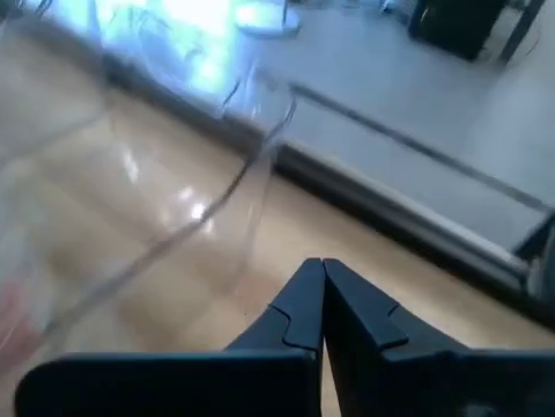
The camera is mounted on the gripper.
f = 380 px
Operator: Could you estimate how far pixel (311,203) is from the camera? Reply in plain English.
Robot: Approximately 27.0 cm.
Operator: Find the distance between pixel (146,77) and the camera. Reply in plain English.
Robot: 33.1 cm.
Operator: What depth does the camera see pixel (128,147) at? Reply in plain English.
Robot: 28.9 cm from the camera.
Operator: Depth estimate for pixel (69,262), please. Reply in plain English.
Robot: Pixel (69,262) sits about 21.8 cm away.
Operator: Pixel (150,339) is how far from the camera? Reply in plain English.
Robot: That's 19.4 cm.
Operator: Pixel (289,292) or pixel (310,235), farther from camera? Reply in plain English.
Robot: pixel (310,235)
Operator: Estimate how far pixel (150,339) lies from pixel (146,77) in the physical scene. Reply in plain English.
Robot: Estimated: 23.4 cm.
